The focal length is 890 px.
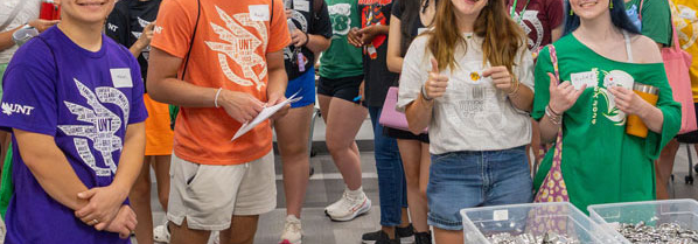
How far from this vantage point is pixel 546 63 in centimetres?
247

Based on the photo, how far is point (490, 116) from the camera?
254cm

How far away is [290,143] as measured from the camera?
3.44m

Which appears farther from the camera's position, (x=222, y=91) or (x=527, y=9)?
(x=527, y=9)

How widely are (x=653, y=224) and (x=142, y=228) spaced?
2.24 m

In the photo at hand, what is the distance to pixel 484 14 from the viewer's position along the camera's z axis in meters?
2.61

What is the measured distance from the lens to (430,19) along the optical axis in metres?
3.25

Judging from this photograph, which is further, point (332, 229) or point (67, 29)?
point (332, 229)

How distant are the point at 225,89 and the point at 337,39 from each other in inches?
58.9

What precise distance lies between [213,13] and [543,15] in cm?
175

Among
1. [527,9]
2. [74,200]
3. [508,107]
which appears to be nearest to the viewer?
[74,200]

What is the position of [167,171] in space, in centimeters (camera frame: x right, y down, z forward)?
(-77, 21, 386)

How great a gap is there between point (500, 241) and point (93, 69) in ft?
3.39

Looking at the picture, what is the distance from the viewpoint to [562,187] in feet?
7.94

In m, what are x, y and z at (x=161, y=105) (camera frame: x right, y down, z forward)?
(-0.75, -0.07, 3.66)

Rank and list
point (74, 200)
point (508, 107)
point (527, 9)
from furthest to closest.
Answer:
1. point (527, 9)
2. point (508, 107)
3. point (74, 200)

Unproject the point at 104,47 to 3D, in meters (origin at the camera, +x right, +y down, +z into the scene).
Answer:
(-0.60, -0.18, 2.22)

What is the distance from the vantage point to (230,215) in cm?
277

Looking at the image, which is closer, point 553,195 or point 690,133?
point 553,195

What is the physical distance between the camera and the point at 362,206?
4733 mm

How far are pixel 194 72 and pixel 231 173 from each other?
0.32m

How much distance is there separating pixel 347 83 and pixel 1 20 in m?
1.72

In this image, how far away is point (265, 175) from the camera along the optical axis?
286 centimetres
